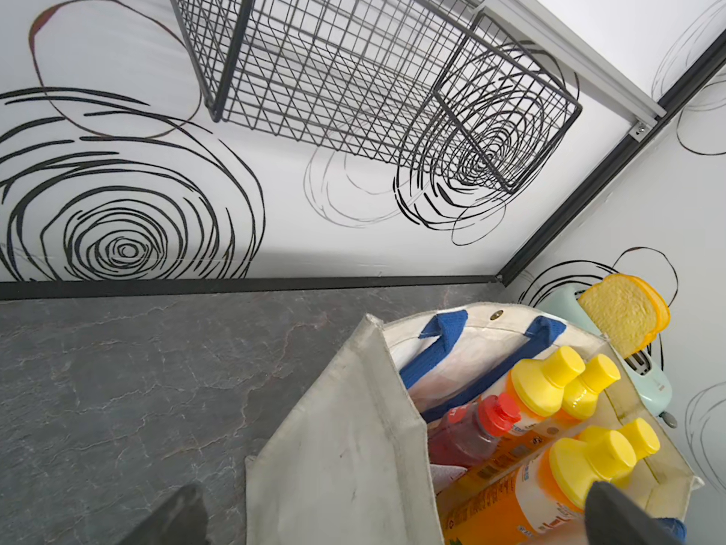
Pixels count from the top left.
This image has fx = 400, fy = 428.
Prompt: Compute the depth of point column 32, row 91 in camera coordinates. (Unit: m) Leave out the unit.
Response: 0.343

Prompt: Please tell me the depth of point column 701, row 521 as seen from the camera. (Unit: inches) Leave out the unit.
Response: 25.7

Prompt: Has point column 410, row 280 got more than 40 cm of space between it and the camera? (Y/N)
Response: Y.

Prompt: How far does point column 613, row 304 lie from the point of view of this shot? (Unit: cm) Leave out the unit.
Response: 59.6

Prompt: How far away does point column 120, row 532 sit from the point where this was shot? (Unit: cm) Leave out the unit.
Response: 33.6

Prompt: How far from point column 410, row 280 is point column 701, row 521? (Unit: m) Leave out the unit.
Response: 0.634

